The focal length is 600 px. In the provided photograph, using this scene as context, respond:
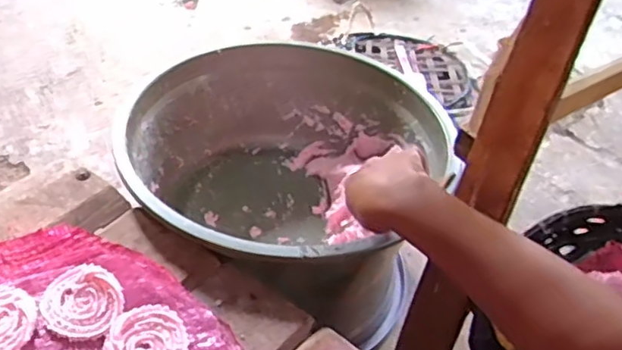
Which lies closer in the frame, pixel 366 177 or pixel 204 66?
pixel 366 177

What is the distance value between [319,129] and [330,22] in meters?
0.81

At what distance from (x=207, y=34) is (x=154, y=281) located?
1189 millimetres

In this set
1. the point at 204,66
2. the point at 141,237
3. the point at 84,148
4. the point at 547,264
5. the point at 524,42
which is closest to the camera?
the point at 547,264

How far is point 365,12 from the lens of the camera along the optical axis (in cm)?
169.5

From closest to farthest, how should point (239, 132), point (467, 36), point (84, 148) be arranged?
point (239, 132), point (84, 148), point (467, 36)

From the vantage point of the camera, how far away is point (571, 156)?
4.363 ft

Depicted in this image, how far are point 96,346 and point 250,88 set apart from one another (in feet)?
1.68

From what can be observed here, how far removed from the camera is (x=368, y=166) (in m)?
0.59

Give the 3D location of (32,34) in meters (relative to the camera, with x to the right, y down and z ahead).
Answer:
(-0.763, -0.385, 1.583)

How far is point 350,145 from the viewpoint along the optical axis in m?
0.96

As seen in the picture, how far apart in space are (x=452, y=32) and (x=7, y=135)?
1172 mm

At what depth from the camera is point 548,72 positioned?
1.629 feet

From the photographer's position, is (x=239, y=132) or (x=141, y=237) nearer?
(x=141, y=237)

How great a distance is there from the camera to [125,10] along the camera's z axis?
5.713 ft

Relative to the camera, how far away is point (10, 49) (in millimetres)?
1519

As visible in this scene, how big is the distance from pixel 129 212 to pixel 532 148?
1.395ft

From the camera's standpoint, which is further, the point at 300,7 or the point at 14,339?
the point at 300,7

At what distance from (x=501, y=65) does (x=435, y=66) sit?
1040 millimetres

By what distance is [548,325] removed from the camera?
1.482 feet

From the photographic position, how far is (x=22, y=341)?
0.53 m

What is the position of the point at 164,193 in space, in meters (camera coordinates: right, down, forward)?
(-0.215, 0.027, 0.867)

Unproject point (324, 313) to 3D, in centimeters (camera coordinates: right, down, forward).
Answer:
(1.8, 21.3, 93.6)
